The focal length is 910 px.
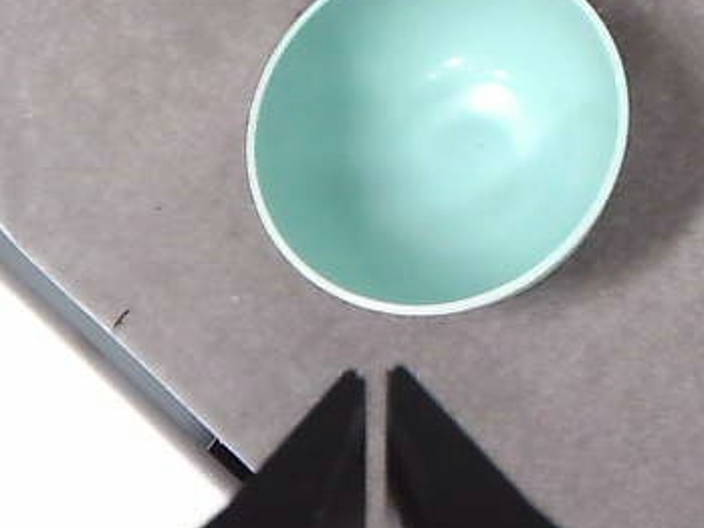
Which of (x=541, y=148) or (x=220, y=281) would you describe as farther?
(x=220, y=281)

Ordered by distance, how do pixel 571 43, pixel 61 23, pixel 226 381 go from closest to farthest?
pixel 571 43 < pixel 226 381 < pixel 61 23

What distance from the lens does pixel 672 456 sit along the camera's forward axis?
28.3 cm

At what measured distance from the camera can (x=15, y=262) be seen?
38.8 centimetres

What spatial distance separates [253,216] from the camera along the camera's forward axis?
1.158 ft

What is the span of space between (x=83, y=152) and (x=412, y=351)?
170mm

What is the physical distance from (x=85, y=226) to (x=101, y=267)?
20 millimetres

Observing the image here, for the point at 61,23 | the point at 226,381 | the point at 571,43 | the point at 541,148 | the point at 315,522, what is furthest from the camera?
the point at 61,23

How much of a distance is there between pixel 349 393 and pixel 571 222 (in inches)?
6.80

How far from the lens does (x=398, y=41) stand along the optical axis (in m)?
0.32

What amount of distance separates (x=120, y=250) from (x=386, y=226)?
11.7cm

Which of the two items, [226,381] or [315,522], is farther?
[226,381]

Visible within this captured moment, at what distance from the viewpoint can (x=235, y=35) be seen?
0.37 m

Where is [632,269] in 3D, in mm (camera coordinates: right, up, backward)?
(92, -2, -299)

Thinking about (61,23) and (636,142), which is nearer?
(636,142)

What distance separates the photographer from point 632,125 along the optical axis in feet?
1.02

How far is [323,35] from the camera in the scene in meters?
0.30

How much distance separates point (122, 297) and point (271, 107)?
111 millimetres

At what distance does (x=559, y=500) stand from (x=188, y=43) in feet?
0.76

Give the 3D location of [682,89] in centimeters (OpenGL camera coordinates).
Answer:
(11.3, 6.0, -30.5)

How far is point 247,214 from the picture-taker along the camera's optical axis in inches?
13.93

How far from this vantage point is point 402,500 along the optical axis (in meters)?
0.10

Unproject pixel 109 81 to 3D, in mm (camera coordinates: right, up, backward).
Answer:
(-105, 79, -391)
